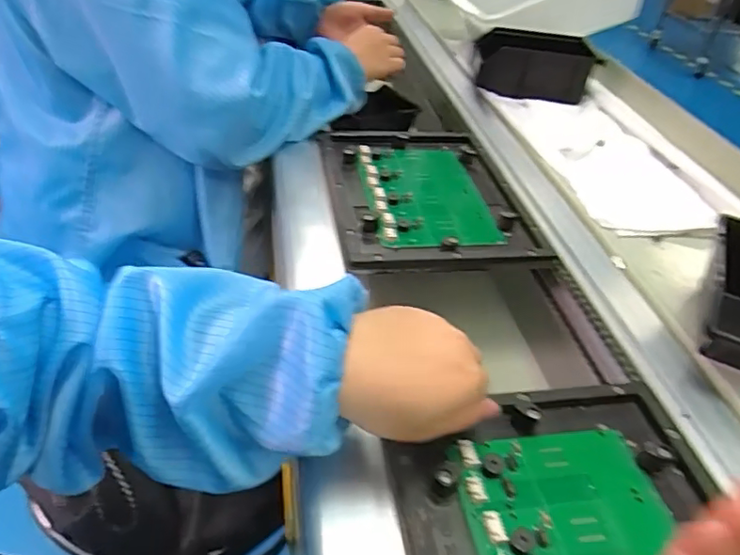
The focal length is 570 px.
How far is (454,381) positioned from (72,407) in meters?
0.209

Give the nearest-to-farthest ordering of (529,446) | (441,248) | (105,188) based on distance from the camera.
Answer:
(529,446) < (441,248) < (105,188)

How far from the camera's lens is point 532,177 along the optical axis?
2.149ft

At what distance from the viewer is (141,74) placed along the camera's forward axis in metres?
0.571

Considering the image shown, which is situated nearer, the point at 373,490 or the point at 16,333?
the point at 16,333

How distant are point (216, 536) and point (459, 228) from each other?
14.45 inches

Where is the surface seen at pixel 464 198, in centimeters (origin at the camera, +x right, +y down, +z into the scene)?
(10.0, -8.4, 60.0)

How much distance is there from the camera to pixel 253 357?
28.7cm

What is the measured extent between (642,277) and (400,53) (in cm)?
48.2

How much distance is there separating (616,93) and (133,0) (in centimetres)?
61.2

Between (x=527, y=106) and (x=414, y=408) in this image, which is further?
(x=527, y=106)

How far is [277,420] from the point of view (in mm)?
282

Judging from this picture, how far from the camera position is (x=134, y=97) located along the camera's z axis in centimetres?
59.1

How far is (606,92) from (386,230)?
1.495ft

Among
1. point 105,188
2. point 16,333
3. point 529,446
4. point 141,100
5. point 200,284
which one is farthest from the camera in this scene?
point 105,188

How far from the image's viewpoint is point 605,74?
2.541 ft

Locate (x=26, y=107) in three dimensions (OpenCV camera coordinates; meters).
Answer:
(-0.377, -0.187, 0.626)

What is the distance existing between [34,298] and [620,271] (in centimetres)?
45.4

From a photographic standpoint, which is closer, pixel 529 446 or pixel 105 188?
pixel 529 446

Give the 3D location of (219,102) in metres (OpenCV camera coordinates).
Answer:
(-0.149, -0.174, 0.564)

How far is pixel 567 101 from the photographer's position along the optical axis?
786 millimetres

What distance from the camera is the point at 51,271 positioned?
311 mm

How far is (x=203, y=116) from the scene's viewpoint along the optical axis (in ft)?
1.846
